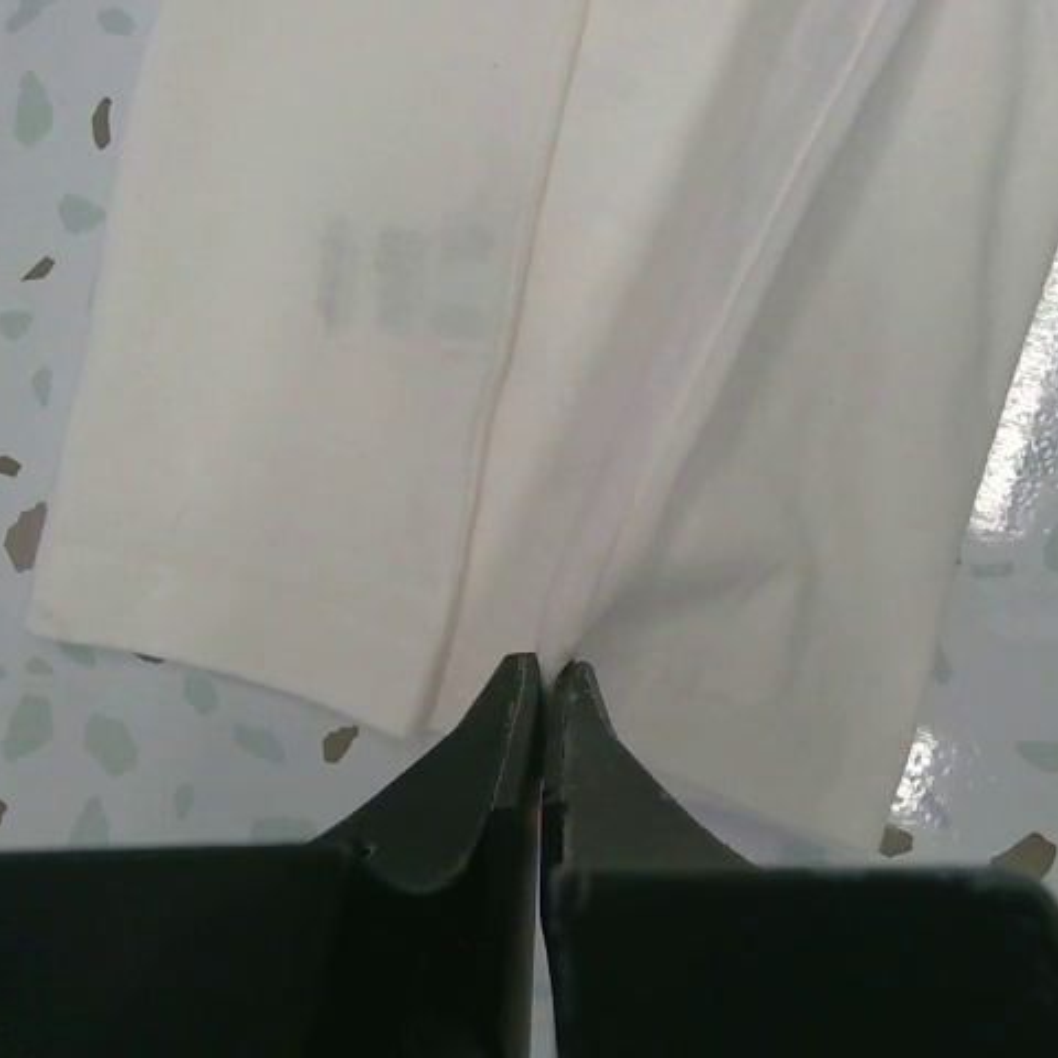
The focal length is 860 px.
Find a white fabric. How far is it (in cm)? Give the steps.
Pixel: (560, 329)
Edges: (117, 204), (994, 421)
Apparent size = sqrt((994 - 117)^2 + (421 - 204)^2) = 903 px
Physical size ≈ 24.6 cm
Depth = focal length * physical size / apparent size = 860 * 24.6 / 903 = 23.4 cm
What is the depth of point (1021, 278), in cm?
21.4
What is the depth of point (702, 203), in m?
0.22
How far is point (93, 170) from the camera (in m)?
0.24
